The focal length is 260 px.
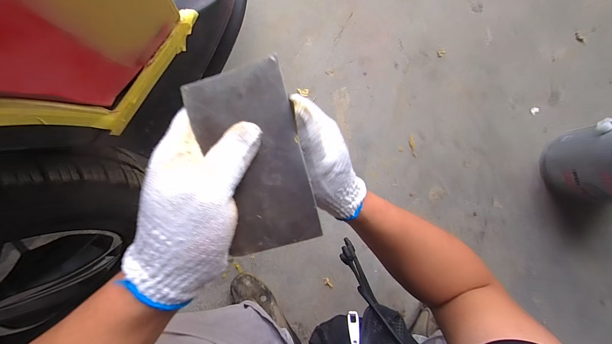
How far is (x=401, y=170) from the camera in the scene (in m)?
0.587

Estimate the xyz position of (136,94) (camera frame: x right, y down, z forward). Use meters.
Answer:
(-0.192, -0.087, 0.291)

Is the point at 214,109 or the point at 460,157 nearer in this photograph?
the point at 214,109

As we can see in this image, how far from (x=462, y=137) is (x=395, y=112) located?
0.521ft

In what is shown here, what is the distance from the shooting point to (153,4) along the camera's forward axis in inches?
9.71

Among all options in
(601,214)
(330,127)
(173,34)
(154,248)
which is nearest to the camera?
(154,248)

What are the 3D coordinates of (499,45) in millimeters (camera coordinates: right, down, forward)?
(425, -277, 565)

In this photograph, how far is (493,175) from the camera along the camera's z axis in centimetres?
56.8

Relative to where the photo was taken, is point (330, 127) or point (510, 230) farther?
point (510, 230)

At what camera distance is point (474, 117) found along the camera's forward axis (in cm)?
57.7

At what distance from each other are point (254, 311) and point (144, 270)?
42.8cm

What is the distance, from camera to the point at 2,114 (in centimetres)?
20.1

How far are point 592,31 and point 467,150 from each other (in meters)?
0.349

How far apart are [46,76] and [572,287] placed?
89.6cm

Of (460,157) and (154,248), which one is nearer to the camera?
(154,248)

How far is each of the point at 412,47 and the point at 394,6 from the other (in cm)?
10.9

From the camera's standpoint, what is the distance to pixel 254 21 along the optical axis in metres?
0.641

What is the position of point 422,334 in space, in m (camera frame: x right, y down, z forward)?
(0.232, 0.323, 0.511)

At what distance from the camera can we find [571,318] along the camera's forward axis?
1.742ft

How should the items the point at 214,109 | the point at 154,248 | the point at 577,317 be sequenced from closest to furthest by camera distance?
the point at 154,248 < the point at 214,109 < the point at 577,317

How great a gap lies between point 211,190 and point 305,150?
9.3 cm

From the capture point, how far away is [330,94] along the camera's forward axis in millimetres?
617

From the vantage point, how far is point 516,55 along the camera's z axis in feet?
1.815
